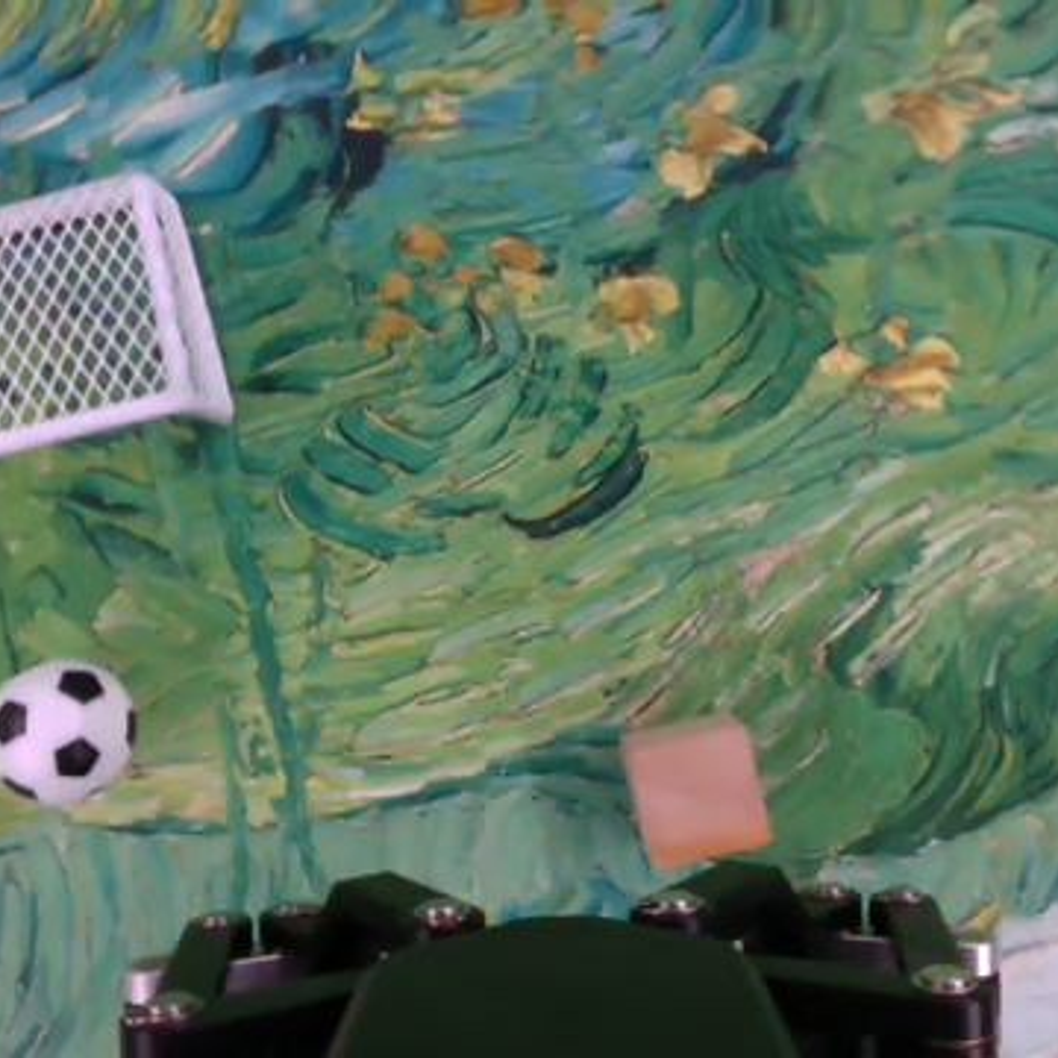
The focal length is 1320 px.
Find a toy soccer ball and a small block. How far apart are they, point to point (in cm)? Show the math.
Toy soccer ball: pixel (57, 721), depth ≈ 31.8 cm
Small block: pixel (703, 821), depth ≈ 33.0 cm
Gap in the image plane ≈ 15.8 cm
Depth gap = 33.0 − 31.8 = 1.2 cm
Straight-line distance = √(gap in the image plane² + depth gap²) = √(15.8² + 1.2²) = 15.8 cm
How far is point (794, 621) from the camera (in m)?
0.360
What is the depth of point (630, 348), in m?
0.358
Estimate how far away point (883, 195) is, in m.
0.362
